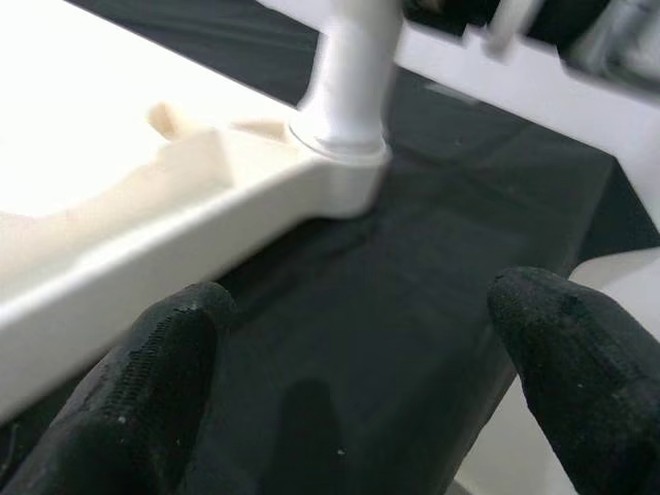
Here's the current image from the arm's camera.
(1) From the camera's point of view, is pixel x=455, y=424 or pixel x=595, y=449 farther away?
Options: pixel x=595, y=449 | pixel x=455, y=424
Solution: pixel x=455, y=424
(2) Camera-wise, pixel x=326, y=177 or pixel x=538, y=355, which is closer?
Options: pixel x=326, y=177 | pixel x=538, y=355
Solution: pixel x=538, y=355
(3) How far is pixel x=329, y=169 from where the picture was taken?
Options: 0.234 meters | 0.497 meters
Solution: 0.234 meters
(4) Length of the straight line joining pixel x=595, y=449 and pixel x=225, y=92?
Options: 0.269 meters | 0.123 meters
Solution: 0.269 meters
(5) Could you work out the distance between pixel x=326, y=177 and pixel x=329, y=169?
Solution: 0.005 meters
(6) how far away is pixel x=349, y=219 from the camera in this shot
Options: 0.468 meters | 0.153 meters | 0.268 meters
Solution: 0.268 meters
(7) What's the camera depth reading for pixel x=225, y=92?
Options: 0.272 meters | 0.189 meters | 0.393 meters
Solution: 0.272 meters
